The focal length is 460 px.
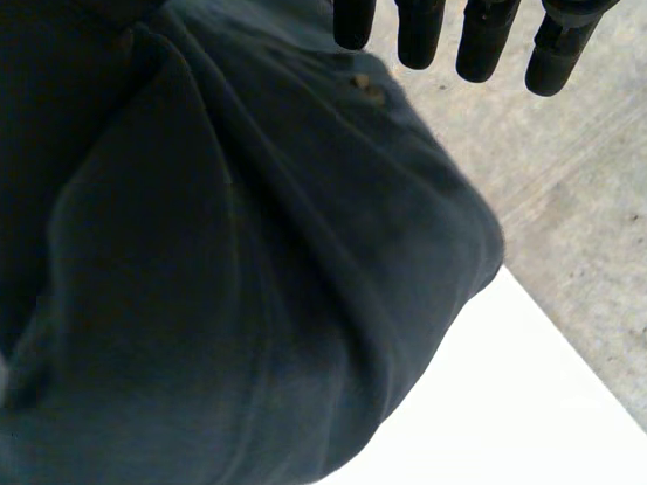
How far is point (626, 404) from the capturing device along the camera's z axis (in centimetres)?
51.8

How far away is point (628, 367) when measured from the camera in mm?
519

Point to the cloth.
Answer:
(254, 286)

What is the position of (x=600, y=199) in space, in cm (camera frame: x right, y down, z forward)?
(33.7, -5.3, 54.9)

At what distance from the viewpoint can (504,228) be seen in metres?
0.608

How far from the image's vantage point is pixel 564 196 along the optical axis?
0.571m

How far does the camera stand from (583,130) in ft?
1.855

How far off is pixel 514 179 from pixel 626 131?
13.7cm

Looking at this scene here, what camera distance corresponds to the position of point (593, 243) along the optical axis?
1.802 feet

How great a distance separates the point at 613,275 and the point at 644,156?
14.4 cm

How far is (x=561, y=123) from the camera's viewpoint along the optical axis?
1.903 ft

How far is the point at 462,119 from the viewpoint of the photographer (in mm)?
654

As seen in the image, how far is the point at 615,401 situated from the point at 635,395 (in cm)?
2.6

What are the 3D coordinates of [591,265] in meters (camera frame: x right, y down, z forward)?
(0.324, 0.028, 0.549)

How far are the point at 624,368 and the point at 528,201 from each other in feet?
0.743
